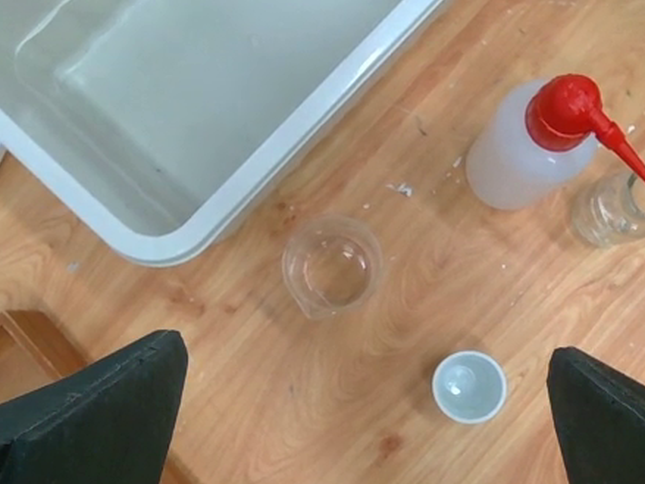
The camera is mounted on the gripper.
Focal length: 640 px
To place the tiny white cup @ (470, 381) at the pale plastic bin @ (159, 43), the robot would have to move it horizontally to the left in the image.
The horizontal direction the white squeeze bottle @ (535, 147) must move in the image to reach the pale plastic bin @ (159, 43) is left.
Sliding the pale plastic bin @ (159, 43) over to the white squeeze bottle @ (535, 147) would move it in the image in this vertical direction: down.
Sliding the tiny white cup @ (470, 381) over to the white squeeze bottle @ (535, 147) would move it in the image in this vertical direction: up.
